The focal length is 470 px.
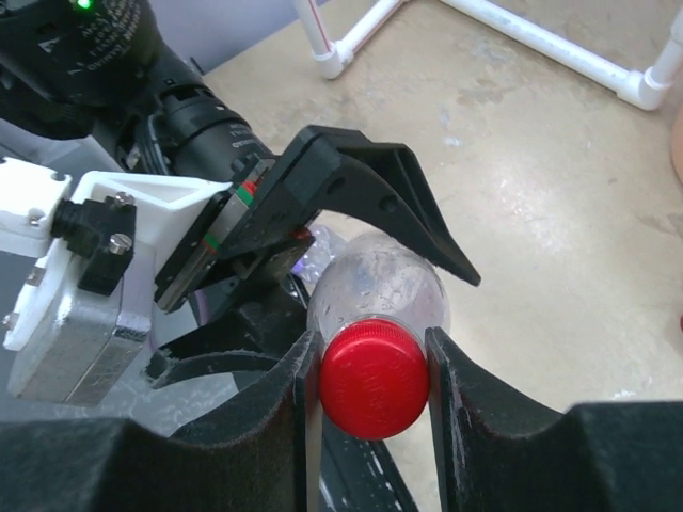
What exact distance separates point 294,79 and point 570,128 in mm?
382

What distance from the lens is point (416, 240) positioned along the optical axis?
0.670ft

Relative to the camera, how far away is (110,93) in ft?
0.62

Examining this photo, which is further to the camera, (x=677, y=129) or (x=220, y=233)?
(x=677, y=129)

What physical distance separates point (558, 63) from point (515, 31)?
6.9 centimetres

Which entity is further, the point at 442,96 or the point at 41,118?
the point at 442,96

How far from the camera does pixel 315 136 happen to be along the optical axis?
0.16 metres

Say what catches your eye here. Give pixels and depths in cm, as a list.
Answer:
- red cap [375,379]: 12.6 cm

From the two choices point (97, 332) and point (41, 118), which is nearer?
point (97, 332)

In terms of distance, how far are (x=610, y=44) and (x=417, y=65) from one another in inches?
9.66

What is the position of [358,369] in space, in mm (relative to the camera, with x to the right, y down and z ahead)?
(5, 31, 126)

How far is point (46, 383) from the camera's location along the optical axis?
13.1 cm

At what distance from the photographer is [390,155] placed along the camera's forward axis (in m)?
0.21

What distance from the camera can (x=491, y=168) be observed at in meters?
0.55

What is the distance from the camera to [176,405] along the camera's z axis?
0.55 meters

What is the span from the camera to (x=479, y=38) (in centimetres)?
61.7

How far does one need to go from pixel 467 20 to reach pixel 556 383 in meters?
0.49

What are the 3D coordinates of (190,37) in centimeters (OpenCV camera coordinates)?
(-21.9, -31.8, 69.0)
